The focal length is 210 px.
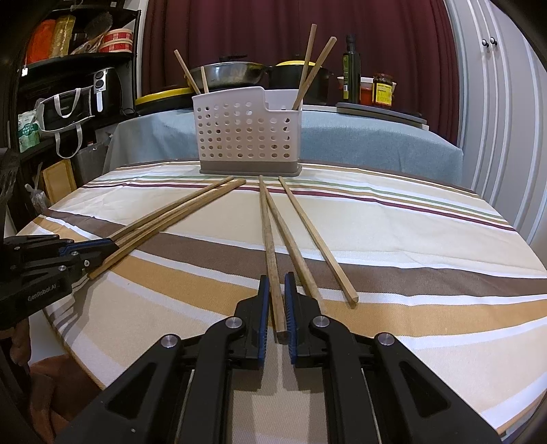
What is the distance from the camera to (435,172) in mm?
435

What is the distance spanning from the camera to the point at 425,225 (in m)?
0.200

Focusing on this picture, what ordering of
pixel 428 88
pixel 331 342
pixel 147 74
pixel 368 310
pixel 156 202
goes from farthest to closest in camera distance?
1. pixel 147 74
2. pixel 428 88
3. pixel 156 202
4. pixel 368 310
5. pixel 331 342

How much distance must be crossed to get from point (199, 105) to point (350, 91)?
1.638ft

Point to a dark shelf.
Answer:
(68, 85)

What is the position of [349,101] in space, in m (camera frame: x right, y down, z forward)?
(0.237, -0.419, 0.557)

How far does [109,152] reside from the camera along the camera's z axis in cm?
66.4

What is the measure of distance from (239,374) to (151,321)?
66 mm

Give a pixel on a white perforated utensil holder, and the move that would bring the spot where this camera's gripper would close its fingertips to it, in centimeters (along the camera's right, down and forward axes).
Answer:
(246, 136), offset (-4.9, -18.8, 17.9)

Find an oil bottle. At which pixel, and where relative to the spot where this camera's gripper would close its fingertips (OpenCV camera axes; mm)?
(351, 68), offset (239, -557, 361)

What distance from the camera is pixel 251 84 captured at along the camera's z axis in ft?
2.097

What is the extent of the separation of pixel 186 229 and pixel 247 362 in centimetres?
16.4

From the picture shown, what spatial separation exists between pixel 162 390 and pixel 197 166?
1.437 ft

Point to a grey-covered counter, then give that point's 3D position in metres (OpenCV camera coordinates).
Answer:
(359,136), at (0.211, -0.240, 0.464)

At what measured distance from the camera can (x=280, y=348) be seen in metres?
0.098

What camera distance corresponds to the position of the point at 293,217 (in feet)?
0.708

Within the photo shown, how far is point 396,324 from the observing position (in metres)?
0.103

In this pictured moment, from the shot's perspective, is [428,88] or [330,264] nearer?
[330,264]

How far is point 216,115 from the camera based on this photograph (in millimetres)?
302

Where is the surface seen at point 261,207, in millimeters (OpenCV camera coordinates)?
(-16, -26, 232)

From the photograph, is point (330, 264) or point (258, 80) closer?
point (330, 264)
